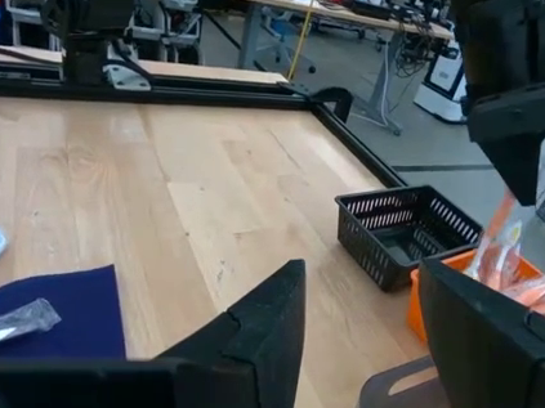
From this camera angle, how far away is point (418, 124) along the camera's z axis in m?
3.312

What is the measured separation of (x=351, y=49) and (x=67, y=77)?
4.647m

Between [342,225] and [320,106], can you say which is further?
[320,106]

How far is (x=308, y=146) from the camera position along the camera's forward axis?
0.646m

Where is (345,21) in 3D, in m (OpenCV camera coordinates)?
(0.424, -1.048, 2.351)

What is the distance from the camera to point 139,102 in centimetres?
64.1

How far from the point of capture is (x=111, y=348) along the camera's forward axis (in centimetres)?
30.9

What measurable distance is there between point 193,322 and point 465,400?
0.288m

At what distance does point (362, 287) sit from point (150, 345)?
0.665ft

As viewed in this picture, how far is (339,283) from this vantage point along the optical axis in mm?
409

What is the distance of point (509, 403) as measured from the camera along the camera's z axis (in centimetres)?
6.1

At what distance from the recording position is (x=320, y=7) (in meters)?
2.267

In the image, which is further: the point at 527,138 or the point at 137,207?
the point at 137,207

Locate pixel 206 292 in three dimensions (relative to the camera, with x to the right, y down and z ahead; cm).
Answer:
(-5.5, 7.7, 36.8)

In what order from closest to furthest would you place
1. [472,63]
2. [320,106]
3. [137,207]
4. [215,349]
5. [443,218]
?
[215,349]
[472,63]
[137,207]
[443,218]
[320,106]

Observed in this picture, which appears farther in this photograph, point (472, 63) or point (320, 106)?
point (320, 106)

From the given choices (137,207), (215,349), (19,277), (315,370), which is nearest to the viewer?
(215,349)

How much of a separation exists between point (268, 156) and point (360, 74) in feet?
12.218

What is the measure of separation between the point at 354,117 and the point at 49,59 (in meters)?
2.693

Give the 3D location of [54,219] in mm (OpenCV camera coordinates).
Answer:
(-198, 14, 406)

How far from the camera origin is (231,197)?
49.2 centimetres

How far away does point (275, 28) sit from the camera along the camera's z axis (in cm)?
402.8

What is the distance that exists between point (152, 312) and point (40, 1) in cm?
203.4
